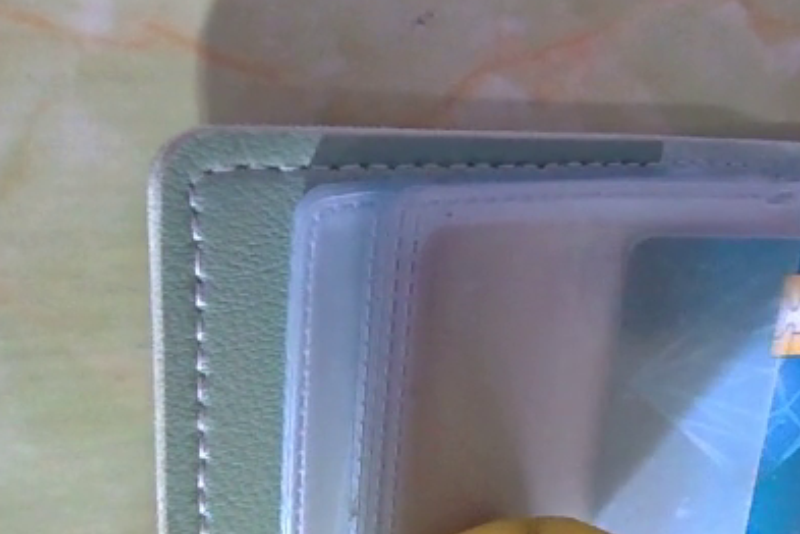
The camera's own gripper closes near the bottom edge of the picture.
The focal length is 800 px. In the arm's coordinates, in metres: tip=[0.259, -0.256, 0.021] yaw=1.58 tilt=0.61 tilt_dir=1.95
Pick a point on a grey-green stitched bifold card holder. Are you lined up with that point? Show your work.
Grey-green stitched bifold card holder: pixel (188, 384)
Going straight down, the gripper lands at: (532, 510)
Gap right in the image ≈ -0.036 m
Gap up in the image ≈ 0.024 m
Image right, in the arm's axes = (cos(yaw), sin(yaw)) = (cos(1.58), sin(1.58)) = (-0.009, 1.000)
Image up, in the arm's axes = (-sin(yaw), cos(yaw)) = (-1.000, -0.009)
Move = gap right × image right + gap up × image up = -0.036 × (-0.009, 1.000) + 0.024 × (-1.000, -0.009) = (-0.024, -0.036) m
Target = tip + move = (0.259, -0.256) + (-0.024, -0.036) = (0.235, -0.292) m
Distance to move = √((-0.024)² + (-0.036)²) = 0.043 m
Lined up (within 0.02 m)? 0.043 ≥ 0.02, so no
